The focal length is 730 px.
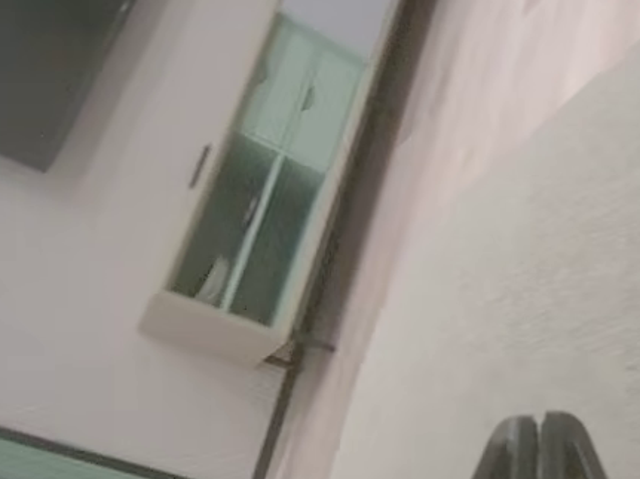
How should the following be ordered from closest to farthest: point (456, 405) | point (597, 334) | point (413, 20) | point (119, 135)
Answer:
point (597, 334) < point (456, 405) < point (119, 135) < point (413, 20)

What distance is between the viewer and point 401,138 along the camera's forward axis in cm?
251.2

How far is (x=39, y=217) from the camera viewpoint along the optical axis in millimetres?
2432

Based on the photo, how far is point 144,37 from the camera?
2759mm

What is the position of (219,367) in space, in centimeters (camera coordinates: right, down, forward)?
(-31.0, 40.3, 242.9)

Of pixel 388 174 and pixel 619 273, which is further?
pixel 388 174

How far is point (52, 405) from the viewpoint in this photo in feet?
7.37

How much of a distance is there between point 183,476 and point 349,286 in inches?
29.63

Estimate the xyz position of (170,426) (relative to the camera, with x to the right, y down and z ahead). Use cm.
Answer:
(-44.0, 56.0, 231.6)

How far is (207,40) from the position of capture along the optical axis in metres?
2.84

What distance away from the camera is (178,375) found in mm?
2382

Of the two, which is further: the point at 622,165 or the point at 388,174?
the point at 388,174

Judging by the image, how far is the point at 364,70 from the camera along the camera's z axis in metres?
2.59

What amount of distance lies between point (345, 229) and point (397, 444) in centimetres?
225.8

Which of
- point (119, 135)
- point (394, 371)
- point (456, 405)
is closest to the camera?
point (456, 405)

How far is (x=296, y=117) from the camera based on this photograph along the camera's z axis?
244.1 cm

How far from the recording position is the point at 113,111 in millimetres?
2626

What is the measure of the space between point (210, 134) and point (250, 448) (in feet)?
3.46

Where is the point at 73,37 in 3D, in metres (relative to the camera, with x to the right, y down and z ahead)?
(-0.698, -0.579, 2.591)

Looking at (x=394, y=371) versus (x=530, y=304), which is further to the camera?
(x=394, y=371)

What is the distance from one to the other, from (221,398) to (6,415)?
1.829 feet

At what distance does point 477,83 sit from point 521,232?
1636 millimetres

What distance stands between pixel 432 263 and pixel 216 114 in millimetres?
2244
